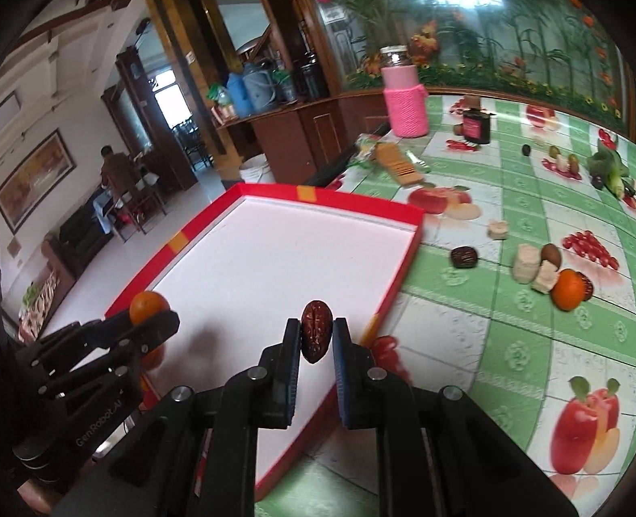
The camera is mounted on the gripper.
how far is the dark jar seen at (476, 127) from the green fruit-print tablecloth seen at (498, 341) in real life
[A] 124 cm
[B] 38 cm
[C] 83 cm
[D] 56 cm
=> [B] 38 cm
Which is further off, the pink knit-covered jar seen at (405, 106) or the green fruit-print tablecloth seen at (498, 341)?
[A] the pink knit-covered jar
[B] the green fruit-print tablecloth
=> [A] the pink knit-covered jar
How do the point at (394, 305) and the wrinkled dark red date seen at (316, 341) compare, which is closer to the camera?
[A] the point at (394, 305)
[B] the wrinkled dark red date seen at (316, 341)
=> [B] the wrinkled dark red date seen at (316, 341)
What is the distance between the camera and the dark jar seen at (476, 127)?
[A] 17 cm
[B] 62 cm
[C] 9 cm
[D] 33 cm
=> [D] 33 cm
